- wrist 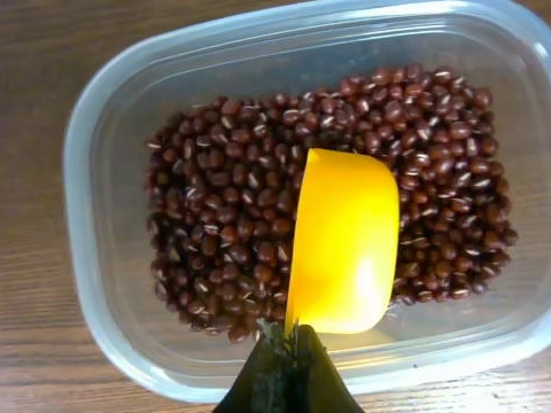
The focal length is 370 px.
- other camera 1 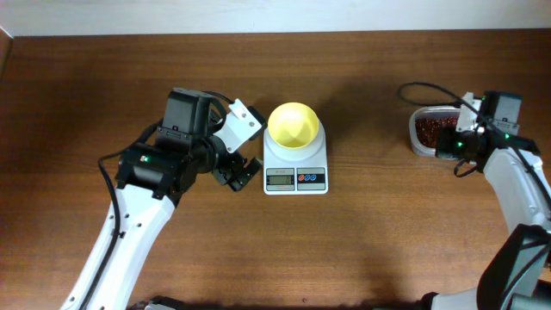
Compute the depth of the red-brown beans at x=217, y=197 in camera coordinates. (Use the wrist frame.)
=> 141 millimetres.
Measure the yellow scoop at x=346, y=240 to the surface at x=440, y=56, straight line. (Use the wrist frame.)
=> 76 millimetres.
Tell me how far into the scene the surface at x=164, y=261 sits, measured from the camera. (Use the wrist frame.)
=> 141 millimetres.
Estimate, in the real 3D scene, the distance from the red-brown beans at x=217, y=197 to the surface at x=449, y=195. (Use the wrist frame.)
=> 88 millimetres.
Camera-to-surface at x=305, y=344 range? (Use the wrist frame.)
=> 79 millimetres.
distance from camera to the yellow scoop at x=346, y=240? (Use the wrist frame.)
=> 110 millimetres.
